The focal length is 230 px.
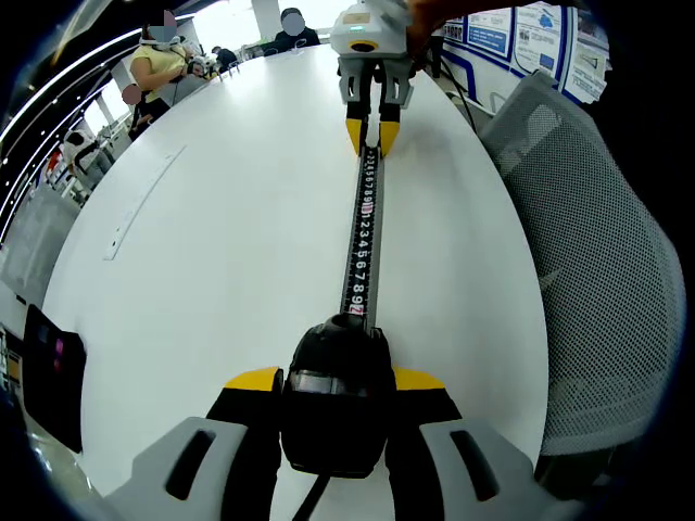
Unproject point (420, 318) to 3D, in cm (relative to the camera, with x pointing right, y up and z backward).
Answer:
(6.3, -4.3, -17.3)

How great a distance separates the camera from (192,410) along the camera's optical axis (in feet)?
0.465

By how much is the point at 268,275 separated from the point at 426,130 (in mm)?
310

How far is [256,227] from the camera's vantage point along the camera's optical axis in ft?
0.761

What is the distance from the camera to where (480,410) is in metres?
0.130

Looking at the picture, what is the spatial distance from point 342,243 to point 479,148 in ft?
0.873

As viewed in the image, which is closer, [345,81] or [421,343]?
[421,343]

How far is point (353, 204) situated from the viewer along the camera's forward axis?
0.234 metres

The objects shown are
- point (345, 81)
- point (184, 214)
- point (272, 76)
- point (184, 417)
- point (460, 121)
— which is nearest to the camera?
point (184, 417)

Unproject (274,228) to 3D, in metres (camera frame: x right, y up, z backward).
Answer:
(-0.070, 0.037, -0.229)

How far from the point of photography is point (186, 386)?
153 mm

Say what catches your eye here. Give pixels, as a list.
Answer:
- tape measure (336, 401)
- grey mesh chair (586, 271)

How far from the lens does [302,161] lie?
0.281m

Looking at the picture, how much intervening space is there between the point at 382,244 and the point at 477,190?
0.474ft

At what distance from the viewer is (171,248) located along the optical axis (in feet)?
0.771

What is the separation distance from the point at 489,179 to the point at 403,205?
0.443ft

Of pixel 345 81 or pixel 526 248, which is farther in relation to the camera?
pixel 345 81

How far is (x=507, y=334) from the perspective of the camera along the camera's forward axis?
0.155m
